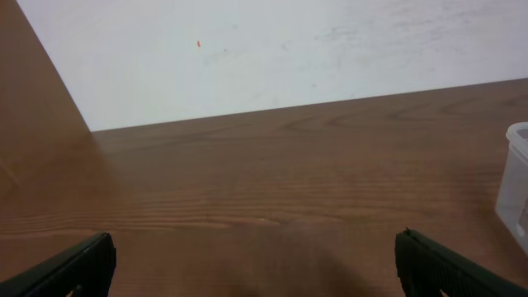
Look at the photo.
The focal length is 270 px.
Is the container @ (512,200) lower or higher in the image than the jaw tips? higher
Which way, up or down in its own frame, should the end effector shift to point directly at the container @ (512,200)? down
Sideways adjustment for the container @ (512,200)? 0.234 meters to the right
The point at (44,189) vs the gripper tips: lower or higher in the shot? higher
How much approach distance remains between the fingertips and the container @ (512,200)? 0.134 meters
